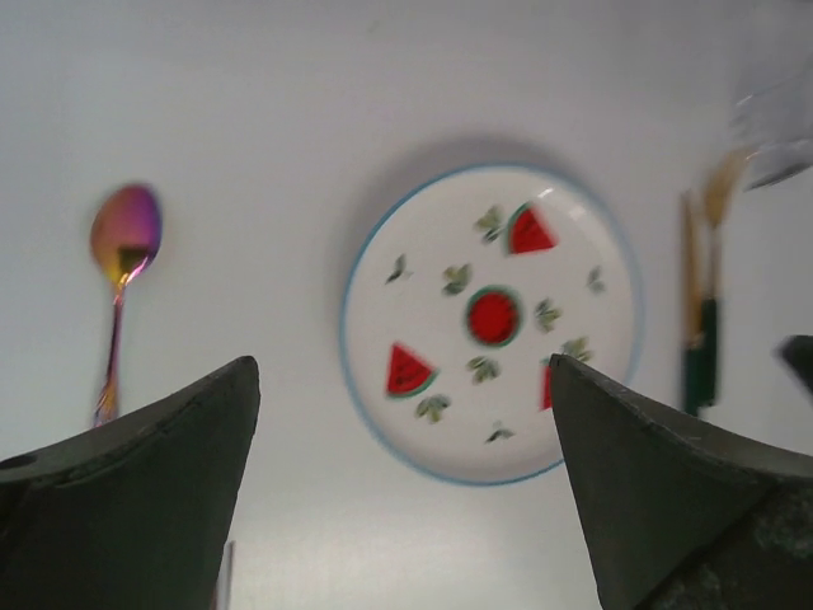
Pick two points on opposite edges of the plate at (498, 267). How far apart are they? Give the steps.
Real size ~ 21.6 cm
Edge pixels: (385, 444), (590, 196)
Size in pixels = sqrt((590 - 385)**2 + (444 - 196)**2) = 322 px
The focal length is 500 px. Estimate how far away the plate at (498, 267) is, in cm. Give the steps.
Distance = focal length * real size / size in pixels = 500 * 21.6 / 322 = 33.5 cm
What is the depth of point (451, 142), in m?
0.316
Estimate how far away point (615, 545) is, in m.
0.103
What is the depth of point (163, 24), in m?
0.271
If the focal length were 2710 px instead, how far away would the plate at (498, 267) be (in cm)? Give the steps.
Distance = focal length * real size / size in pixels = 2710 * 21.6 / 322 = 181.8 cm
